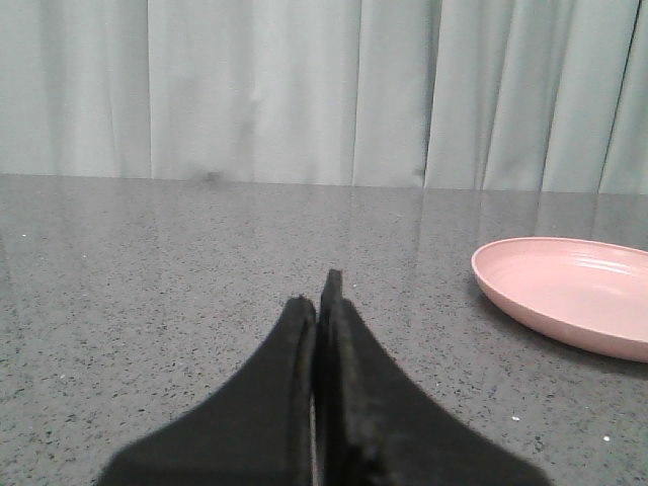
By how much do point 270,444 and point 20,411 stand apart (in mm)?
261

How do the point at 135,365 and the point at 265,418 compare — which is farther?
the point at 135,365

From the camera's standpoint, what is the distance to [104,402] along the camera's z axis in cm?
26.9

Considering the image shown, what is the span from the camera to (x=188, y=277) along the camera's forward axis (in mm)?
434

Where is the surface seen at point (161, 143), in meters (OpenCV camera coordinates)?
(-0.255, -0.121, 0.778)

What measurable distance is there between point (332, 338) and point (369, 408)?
0.032 metres

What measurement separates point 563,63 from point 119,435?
0.780 metres

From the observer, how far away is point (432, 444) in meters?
0.062

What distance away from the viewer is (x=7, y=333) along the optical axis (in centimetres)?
33.5

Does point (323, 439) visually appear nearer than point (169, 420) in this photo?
Yes

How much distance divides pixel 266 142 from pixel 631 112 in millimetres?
569

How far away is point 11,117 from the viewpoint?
0.756 metres

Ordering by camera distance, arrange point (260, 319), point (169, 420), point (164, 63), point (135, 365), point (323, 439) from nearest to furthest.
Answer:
point (323, 439) < point (169, 420) < point (135, 365) < point (260, 319) < point (164, 63)

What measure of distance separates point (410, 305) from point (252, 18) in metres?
0.519

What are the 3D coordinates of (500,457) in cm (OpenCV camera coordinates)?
(2.1, 2.8, 6.0)

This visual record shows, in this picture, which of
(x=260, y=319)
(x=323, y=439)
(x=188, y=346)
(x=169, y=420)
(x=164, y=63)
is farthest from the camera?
(x=164, y=63)

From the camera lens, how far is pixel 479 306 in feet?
1.299

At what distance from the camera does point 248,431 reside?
63mm

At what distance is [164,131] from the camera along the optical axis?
0.772 meters

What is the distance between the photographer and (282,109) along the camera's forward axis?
766mm

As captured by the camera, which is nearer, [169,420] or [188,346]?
[169,420]

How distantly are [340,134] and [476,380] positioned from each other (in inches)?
21.07

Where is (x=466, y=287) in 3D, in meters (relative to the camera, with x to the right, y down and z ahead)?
(0.123, 0.058, 0.433)
